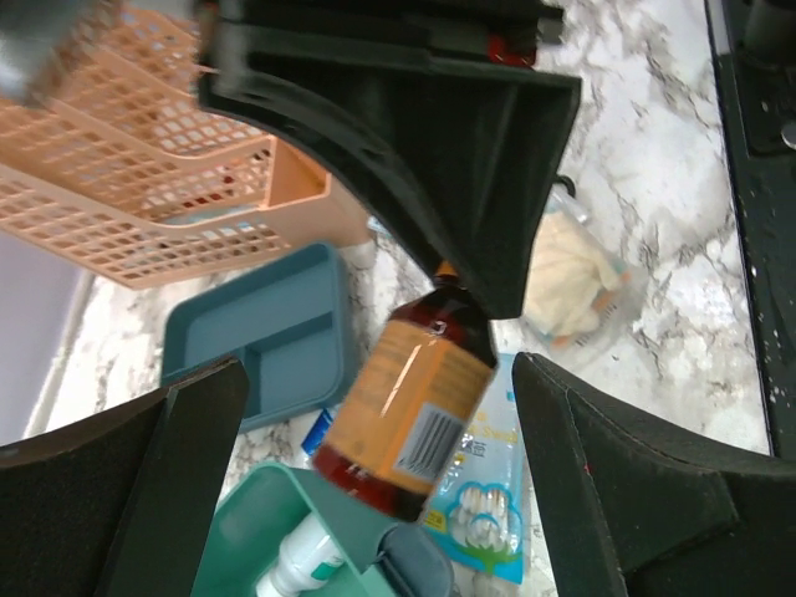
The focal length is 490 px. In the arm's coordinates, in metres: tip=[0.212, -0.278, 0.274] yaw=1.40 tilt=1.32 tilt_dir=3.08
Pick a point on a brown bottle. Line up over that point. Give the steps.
Brown bottle: at (386, 450)
Spot straight below the gripper: (393, 375)
Error right in the picture ≈ -0.002 m
Error up in the picture ≈ -0.024 m
Picture right, in the arm's axes = (cos(yaw), sin(yaw)) = (cos(1.40), sin(1.40)) = (0.170, 0.985)
Picture up, in the arm's axes = (-sin(yaw), cos(yaw)) = (-0.985, 0.170)
Move = error right × picture right + error up × picture up = -0.002 × (0.170, 0.985) + (-0.024) × (-0.985, 0.170) = (0.023, -0.006) m
Goal = tip + move = (0.212, -0.278) + (0.023, -0.006) = (0.235, -0.284) m
Distance to move = √(0.023² + (-0.006)²) = 0.024 m
Already lined up (within 0.02 m)? 0.024 ≥ 0.02, so no
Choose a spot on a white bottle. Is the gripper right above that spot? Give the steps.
White bottle: at (311, 556)
Spot straight below the gripper: (393, 375)
Error right in the picture ≈ -0.148 m
Error up in the picture ≈ -0.065 m
Picture right, in the arm's axes = (cos(yaw), sin(yaw)) = (cos(1.40), sin(1.40)) = (0.170, 0.985)
Picture up, in the arm's axes = (-sin(yaw), cos(yaw)) = (-0.985, 0.170)
Move = error right × picture right + error up × picture up = -0.148 × (0.170, 0.985) + (-0.065) × (-0.985, 0.170) = (0.039, -0.157) m
Goal = tip + move = (0.212, -0.278) + (0.039, -0.157) = (0.251, -0.435) m
Distance to move = √(0.039² + (-0.157)²) = 0.162 m
Lined up (within 0.02 m)? 0.162 ≥ 0.02, so no
